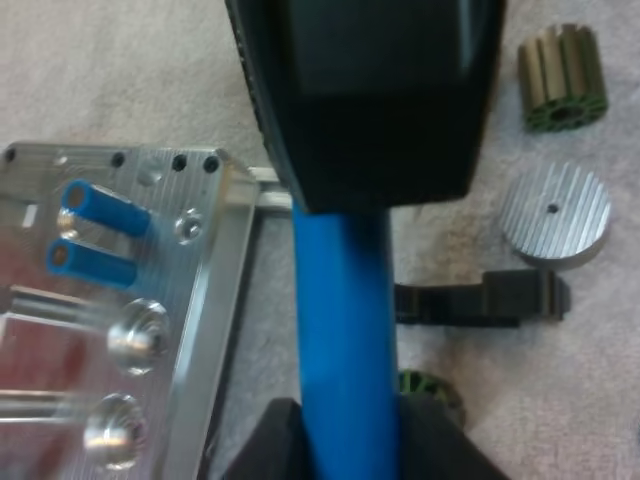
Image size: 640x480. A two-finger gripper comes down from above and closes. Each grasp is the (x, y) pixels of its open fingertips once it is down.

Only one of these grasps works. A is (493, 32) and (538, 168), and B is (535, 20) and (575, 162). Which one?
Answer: B

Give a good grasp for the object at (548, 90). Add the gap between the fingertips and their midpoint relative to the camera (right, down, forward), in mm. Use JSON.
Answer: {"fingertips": [[501, 99], [623, 74]], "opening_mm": 59, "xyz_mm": [118, -84, 316]}

